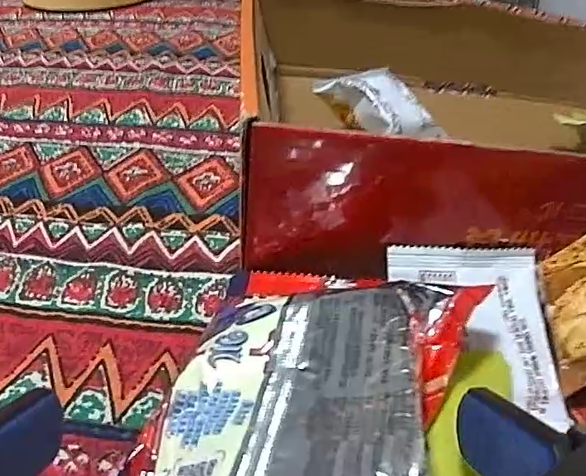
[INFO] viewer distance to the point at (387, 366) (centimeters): 15.9
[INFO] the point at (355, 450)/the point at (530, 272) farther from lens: point at (530, 272)
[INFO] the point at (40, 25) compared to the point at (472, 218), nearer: point at (472, 218)
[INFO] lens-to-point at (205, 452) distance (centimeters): 15.0
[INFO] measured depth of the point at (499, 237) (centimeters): 24.1
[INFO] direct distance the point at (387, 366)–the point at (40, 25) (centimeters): 47.7
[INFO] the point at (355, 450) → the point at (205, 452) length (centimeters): 3.9
